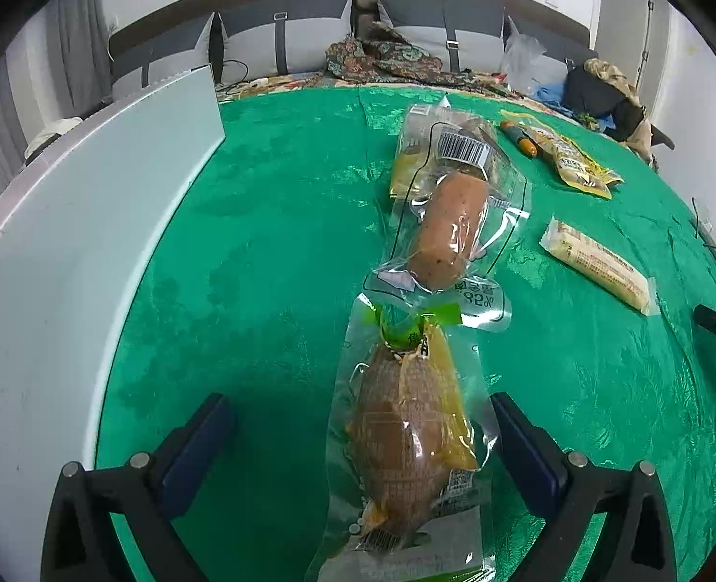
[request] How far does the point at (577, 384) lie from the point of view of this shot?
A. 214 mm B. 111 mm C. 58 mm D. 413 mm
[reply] B
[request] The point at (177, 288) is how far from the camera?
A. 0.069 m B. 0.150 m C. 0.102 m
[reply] B
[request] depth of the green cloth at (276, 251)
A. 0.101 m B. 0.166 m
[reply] B
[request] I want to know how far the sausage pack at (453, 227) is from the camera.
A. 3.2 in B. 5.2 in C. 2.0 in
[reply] B
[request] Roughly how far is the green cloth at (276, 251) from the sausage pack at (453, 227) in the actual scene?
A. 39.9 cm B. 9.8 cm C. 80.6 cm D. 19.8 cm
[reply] B
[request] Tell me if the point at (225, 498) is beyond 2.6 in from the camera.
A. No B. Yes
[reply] B
